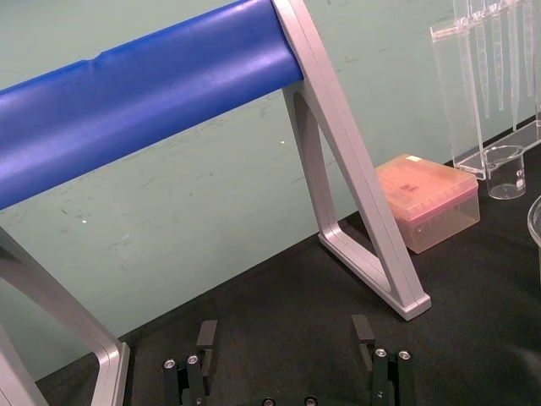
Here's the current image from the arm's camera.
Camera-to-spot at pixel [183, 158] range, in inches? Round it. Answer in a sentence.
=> It's roughly 24 inches from the lens.
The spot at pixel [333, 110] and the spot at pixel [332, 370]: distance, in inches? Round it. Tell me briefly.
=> About 8 inches.
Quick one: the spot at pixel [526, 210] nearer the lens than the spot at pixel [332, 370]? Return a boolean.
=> false
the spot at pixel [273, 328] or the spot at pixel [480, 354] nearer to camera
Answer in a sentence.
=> The spot at pixel [480, 354] sits closer.
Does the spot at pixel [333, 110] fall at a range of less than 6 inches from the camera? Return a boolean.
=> false
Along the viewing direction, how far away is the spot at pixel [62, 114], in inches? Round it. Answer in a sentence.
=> It's about 8 inches away.
